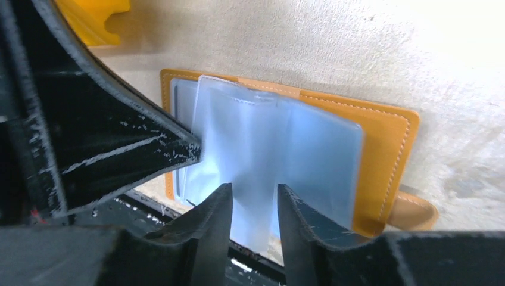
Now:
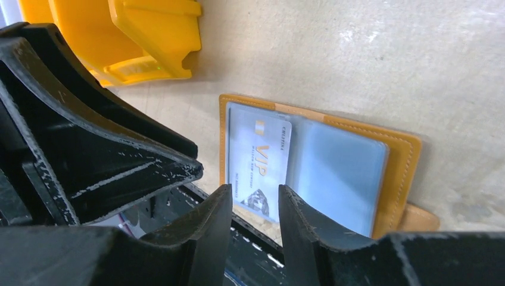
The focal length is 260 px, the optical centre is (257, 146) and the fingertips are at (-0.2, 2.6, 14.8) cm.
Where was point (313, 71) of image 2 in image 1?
[286, 36]
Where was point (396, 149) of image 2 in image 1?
[390, 128]
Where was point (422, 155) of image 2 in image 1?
[417, 131]
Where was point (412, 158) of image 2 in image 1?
[409, 136]
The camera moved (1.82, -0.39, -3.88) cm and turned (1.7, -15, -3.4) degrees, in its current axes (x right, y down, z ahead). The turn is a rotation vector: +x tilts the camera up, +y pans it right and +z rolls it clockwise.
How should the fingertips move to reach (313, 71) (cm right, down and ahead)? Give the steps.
Match in image 1: (286, 36)
Lens distortion: small
With the camera's turn undone = (286, 36) rotated by (-1.7, 15, 3.4) degrees = (365, 42)
Parallax in x = 365 − 313 = 52 px
Pixels from centre = 365 − 257 = 108 px
Depth = (focal length × move right − pixels from centre × move ahead) ÷ parallax = (260 × 1.82 − 108 × (-3.88)) ÷ 52 = (473.2 − (-419.04)) ÷ 52 = 892.24 ÷ 52 = 17.2 cm
Right of the camera = (x − centre x) × depth ÷ focal length = (313 − 257) × 17.2 ÷ 260 = 3.7 cm
Down from the camera = (y − centre y) × depth ÷ focal length = (71 − 146) × 17.2 ÷ 260 = -5.0 cm
From the fingertips = (right, down, depth) − fingertips = (3.7, -5.0, 17.2) − (-0.2, 2.6, 14.8) = (3.9, -7.6, 2.4) cm
Is that point where the fingertips would close? no
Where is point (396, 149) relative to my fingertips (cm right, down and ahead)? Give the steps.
Match in image 1: (390, 128)
Lens distortion: small
With the camera's turn undone = (390, 128) rotated by (-1.7, 15, 3.4) degrees = (492, 145)
Parallax in x = 492 − 396 = 96 px
Pixels from centre = 492 − 257 = 235 px
Depth = (focal length × move right − pixels from centre × move ahead) ÷ parallax = (260 × 1.82 − 235 × (-3.88)) ÷ 96 = (473.2 − (-911.8)) ÷ 96 = 1385 ÷ 96 = 14.4 cm
Right of the camera = (x − centre x) × depth ÷ focal length = (396 − 257) × 14.4 ÷ 260 = 7.7 cm
Down from the camera = (y − centre y) × depth ÷ focal length = (149 − 146) × 14.4 ÷ 260 = 0.2 cm
From the fingertips = (right, down, depth) − fingertips = (7.7, 0.2, 14.4) − (-0.2, 2.6, 14.8) = (7.9, -2.4, -0.4) cm
Is that point where the fingertips would close? no
